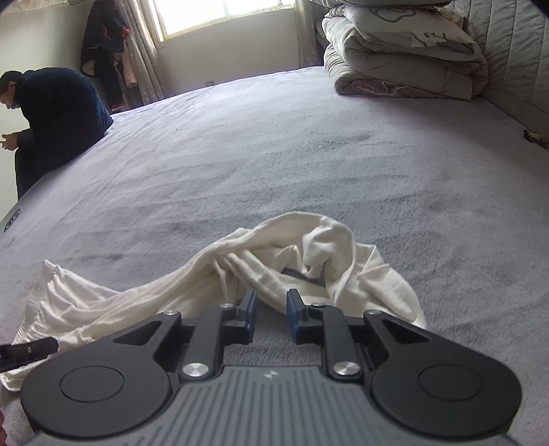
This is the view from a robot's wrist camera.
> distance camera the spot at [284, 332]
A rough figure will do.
Roughly 8 in.
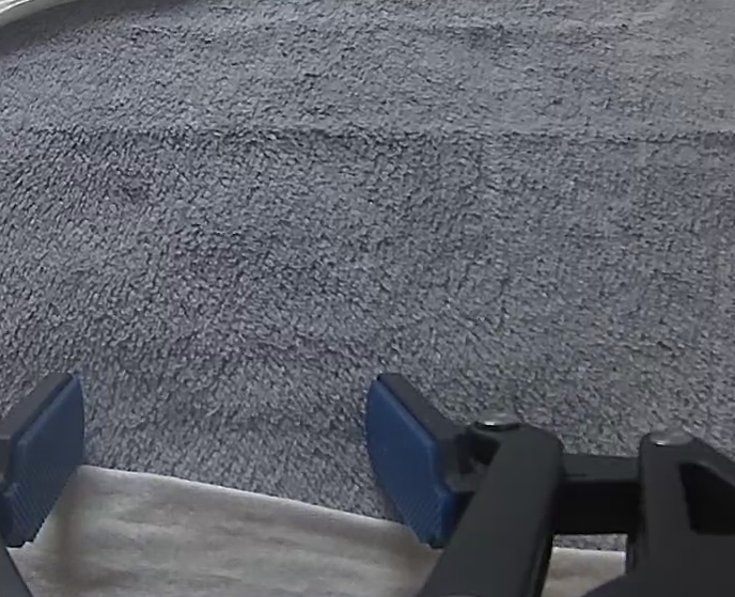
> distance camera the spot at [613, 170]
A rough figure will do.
Roughly 9 in.
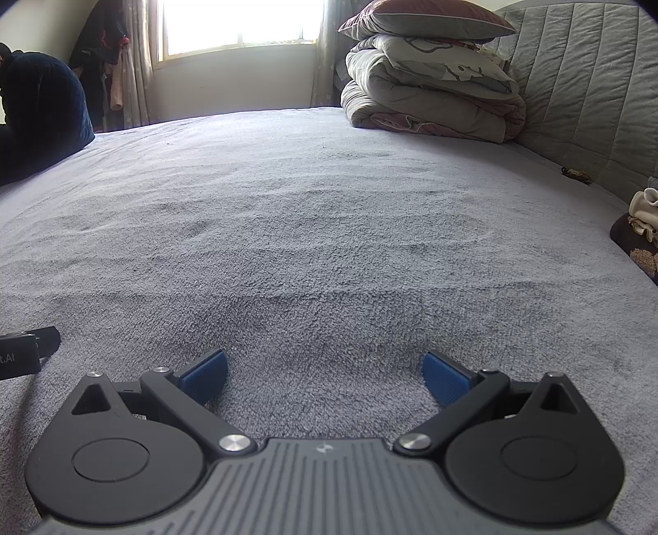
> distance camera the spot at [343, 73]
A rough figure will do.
Roughly 72 in.
